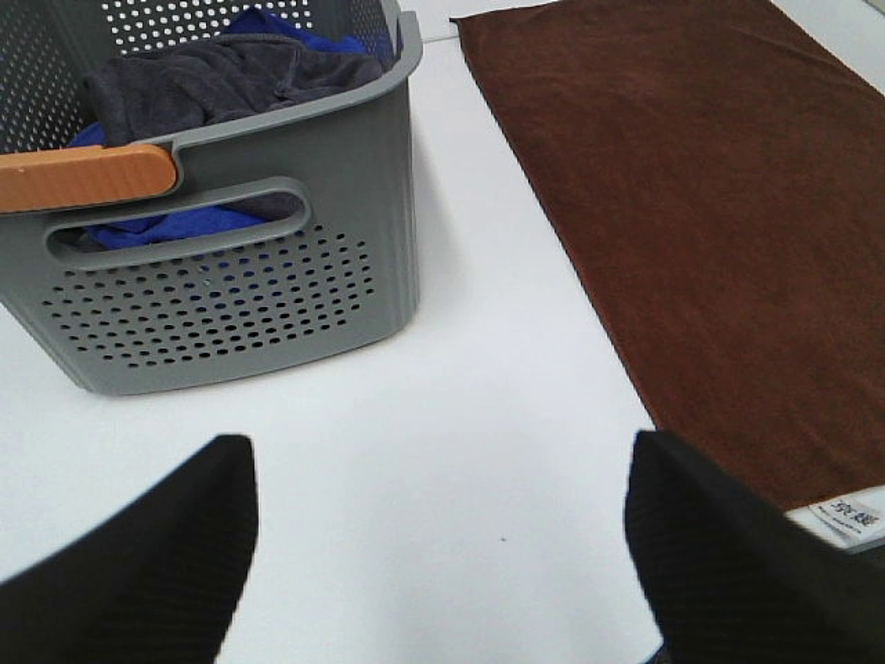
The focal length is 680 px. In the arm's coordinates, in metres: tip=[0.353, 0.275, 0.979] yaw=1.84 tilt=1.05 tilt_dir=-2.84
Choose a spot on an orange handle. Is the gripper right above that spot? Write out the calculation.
Orange handle: pixel (82, 177)
Where the gripper would land: below the picture
Gap right in the picture ≈ -0.150 m
Gap up in the picture ≈ 0.167 m
Picture right, in the arm's axes = (cos(yaw), sin(yaw)) = (cos(1.84), sin(1.84)) = (-0.266, 0.964)
Picture up, in the arm's axes = (-sin(yaw), cos(yaw)) = (-0.964, -0.266)
Move = gap right · picture right + gap up · picture up = -0.150 · (-0.266, 0.964) + 0.167 · (-0.964, -0.266) = (-0.121, -0.189) m
Goal = tip + move = (0.353, 0.275) + (-0.121, -0.189) = (0.232, 0.086) m
Length of the move = √((-0.121)² + (-0.189)²) = 0.224 m
Lined up (within 0.02 m)? 0.224 ≥ 0.02, so no
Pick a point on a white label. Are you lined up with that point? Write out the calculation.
White label: pixel (845, 518)
Where the gripper would land: below the picture
Gap right in the picture ≈ 0.201 m
Gap up in the picture ≈ 0.086 m
Picture right, in the arm's axes = (cos(yaw), sin(yaw)) = (cos(1.84), sin(1.84)) = (-0.266, 0.964)
Picture up, in the arm's axes = (-sin(yaw), cos(yaw)) = (-0.964, -0.266)
Move = gap right · picture right + gap up · picture up = 0.201 · (-0.266, 0.964) + 0.086 · (-0.964, -0.266) = (-0.136, 0.171) m
Goal = tip + move = (0.353, 0.275) + (-0.136, 0.171) = (0.217, 0.446) m
Length of the move = √((-0.136)² + 0.171²) = 0.218 m
Lined up (within 0.02 m)? 0.218 ≥ 0.02, so no
